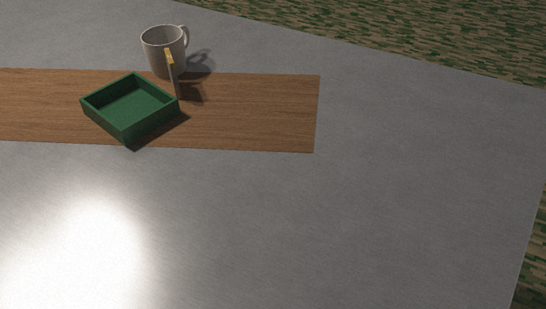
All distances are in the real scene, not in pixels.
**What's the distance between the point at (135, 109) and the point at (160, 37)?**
177 millimeters

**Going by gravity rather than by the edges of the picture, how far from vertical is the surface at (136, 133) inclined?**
0°

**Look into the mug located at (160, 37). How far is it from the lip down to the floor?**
70 millimeters

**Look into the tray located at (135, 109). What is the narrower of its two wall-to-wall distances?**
103 millimeters

